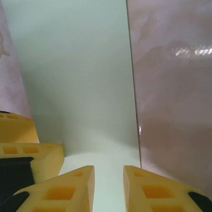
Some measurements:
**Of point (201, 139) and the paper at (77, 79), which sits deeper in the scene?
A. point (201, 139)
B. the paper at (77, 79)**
B.

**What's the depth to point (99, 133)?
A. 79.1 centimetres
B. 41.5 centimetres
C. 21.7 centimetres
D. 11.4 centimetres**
D.

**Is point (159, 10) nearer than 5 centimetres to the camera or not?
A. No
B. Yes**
A.

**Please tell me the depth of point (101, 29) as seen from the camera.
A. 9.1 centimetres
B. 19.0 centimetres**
A.

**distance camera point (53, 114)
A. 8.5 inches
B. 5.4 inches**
B.

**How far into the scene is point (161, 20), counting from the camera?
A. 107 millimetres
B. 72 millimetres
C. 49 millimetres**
B.

